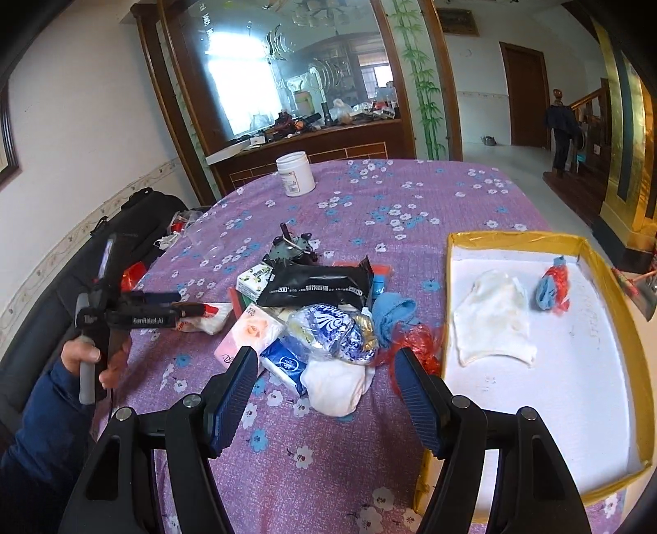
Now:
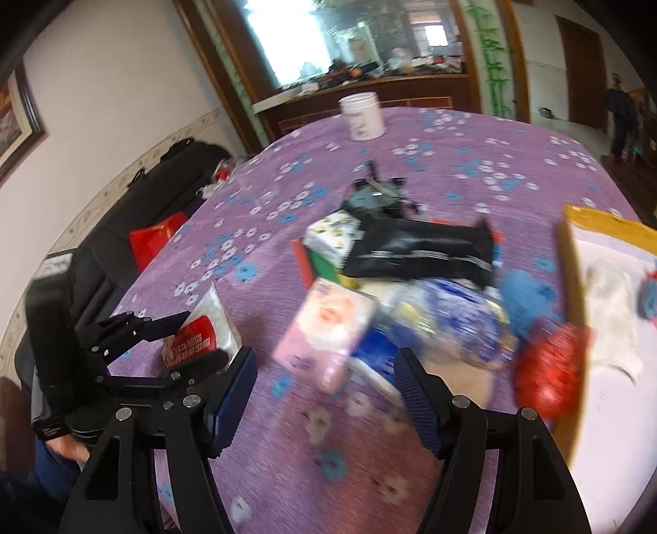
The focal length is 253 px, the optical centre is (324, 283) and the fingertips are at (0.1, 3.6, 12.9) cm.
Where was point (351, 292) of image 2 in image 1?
[268, 315]
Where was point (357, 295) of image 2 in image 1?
[270, 318]
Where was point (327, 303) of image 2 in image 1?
[251, 322]
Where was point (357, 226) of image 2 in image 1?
[271, 273]
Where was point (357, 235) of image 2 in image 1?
[270, 279]
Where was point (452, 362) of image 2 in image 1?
[330, 360]
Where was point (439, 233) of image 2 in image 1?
[329, 272]
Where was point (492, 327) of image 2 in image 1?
[354, 334]
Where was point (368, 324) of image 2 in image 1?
[276, 337]
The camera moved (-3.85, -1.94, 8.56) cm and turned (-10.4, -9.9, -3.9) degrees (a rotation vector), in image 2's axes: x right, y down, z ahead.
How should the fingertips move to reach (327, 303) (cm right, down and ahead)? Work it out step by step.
In image 1: (251, 322)
Lens distortion: too large to triangulate
Depth ≈ 18.8 cm
Right of the camera = (x - centre x) · depth / focal length = (327 - 324) · 18.8 / 253 = 0.2 cm
Down from the camera = (y - centre y) · depth / focal length = (303 - 283) · 18.8 / 253 = 1.5 cm
From the fingertips = (right, down, depth) - fingertips = (0.2, 1.5, 18.8) - (0.1, 3.6, 12.9) = (0.1, -2.1, 5.9) cm
Would the fingertips close on that exact spot? no
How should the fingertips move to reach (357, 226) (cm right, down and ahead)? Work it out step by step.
In image 1: (271, 273)
Lens distortion: small
Corrected for the turn = (271, 273) rotated by (10.4, 9.9, 3.9) degrees = (317, 225)
Disparity in x = 317 - 357 = -40 px
Pixels from centre = 317 - 324 = -7 px
Depth = (focal length · move right - pixels from centre · move ahead) / disparity = (253 · (-3.85) - (-7) · 8.56) / (-40) = (-974.05 - (-59.92)) / (-40) = -914.13 / (-40) = 22.9 cm
Right of the camera ≈ 3.1 cm
Down from the camera ≈ -5.3 cm
From the fingertips = (right, down, depth) - fingertips = (3.1, -5.3, 22.9) - (0.1, 3.6, 12.9) = (3.0, -8.9, 10.0) cm
Would the fingertips close on that exact spot? no
